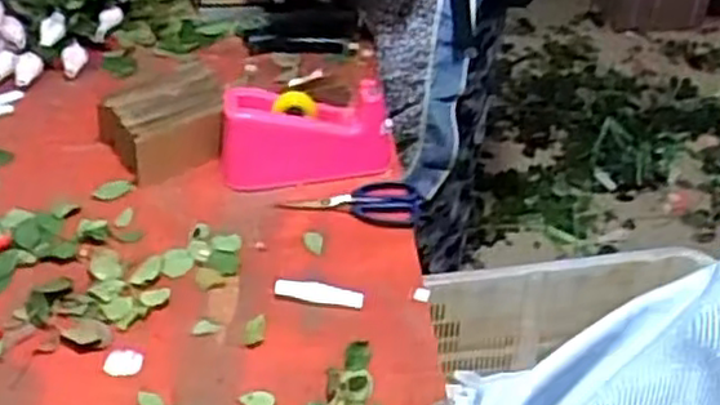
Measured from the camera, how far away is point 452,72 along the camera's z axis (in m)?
1.469

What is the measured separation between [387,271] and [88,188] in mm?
407

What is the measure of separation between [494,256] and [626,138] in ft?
2.476

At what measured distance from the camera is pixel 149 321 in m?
0.883

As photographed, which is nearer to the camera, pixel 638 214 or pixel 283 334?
pixel 283 334

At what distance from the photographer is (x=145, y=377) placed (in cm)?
82.5

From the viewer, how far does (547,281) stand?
5.487 feet

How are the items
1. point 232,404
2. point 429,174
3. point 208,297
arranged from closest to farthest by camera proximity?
point 232,404 → point 208,297 → point 429,174

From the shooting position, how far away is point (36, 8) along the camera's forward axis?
4.426ft

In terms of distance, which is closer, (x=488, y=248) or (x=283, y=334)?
(x=283, y=334)

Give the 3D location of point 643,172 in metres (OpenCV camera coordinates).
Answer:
(0.850, -0.091, 2.626)

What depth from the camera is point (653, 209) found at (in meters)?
2.459

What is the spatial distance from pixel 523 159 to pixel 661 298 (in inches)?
93.70

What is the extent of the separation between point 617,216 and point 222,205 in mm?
1626

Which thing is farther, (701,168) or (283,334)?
(701,168)

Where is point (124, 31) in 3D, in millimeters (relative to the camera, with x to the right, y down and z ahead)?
(-370, -268, 1368)

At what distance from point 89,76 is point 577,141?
1852 mm

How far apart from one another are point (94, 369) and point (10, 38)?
26.81 inches

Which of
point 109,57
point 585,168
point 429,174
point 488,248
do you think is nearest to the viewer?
point 109,57

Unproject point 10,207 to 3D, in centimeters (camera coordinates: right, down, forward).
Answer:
(-42.3, 0.6, 105.6)

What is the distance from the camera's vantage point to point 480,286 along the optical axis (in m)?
1.635

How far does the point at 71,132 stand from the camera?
46.65 inches

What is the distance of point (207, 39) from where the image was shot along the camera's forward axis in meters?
1.399
